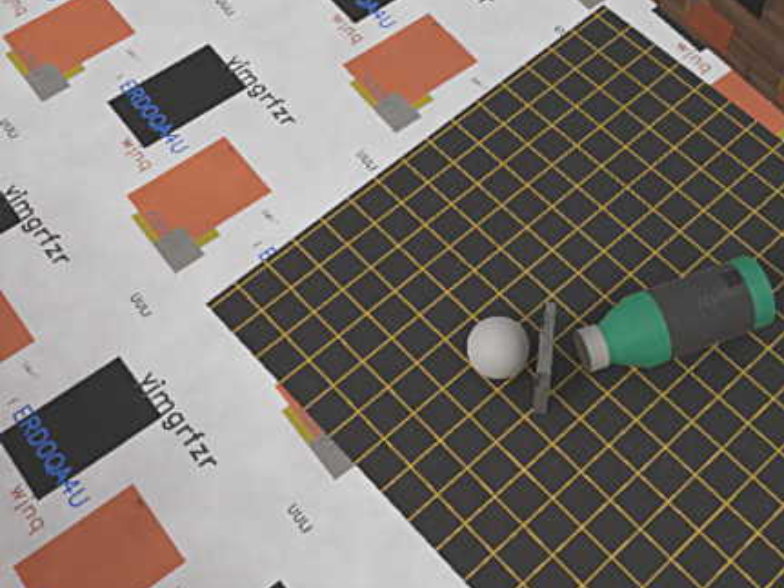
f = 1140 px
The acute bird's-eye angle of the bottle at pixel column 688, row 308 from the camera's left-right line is 19°.
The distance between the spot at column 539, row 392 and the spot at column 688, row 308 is 115 millimetres.
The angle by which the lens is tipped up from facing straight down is 29°.
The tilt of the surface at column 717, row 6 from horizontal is 90°.
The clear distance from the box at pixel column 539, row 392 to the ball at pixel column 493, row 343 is 6 millimetres.
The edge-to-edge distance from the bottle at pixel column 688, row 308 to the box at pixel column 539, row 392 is 15 millimetres.
